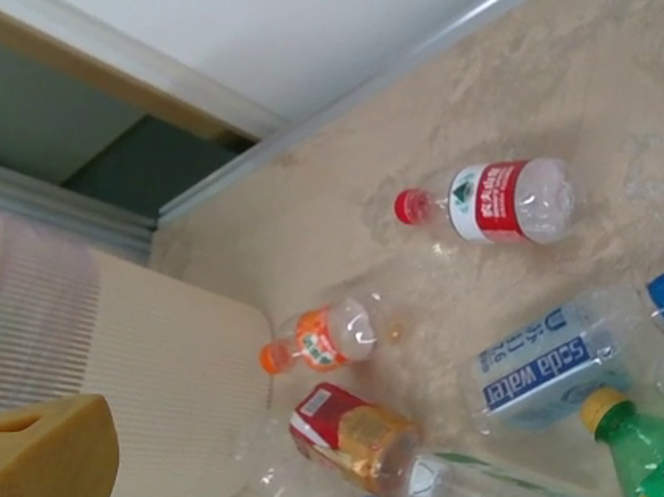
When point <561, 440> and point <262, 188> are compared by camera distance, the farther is point <262, 188>.
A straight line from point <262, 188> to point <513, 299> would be 41 cm long.
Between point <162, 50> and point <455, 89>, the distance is 39 cm.
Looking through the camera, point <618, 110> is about 45 cm away.
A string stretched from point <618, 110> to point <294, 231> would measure 39 cm.
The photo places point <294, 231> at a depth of 72 cm.
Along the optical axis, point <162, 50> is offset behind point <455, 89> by 19 cm.
